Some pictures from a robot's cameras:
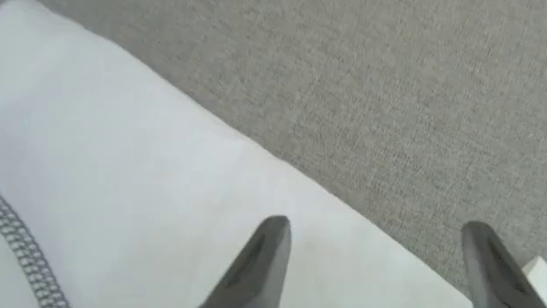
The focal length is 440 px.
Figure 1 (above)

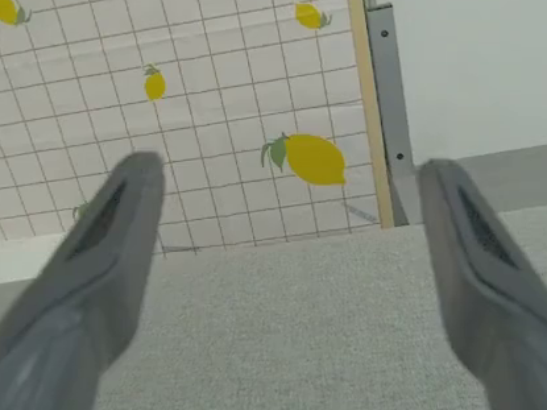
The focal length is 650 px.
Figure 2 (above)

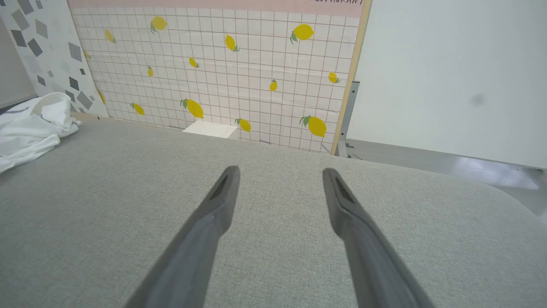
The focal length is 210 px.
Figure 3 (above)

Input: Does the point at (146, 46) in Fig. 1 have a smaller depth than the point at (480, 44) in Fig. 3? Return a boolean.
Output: true
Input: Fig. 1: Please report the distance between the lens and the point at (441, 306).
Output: 0.120 metres
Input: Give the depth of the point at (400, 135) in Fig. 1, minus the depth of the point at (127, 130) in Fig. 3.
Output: -0.348 metres
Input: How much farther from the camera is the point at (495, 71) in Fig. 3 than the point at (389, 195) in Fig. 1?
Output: 0.661 metres
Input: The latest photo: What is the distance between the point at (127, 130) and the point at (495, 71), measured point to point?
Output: 1.297 metres
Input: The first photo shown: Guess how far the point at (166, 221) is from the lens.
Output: 0.131 metres
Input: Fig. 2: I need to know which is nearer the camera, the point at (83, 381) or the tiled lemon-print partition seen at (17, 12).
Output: the point at (83, 381)
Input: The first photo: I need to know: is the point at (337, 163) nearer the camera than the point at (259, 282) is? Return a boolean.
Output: false
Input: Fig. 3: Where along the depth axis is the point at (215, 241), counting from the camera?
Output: 0.073 metres
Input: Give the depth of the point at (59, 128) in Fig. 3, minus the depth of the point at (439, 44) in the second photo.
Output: -0.612 metres
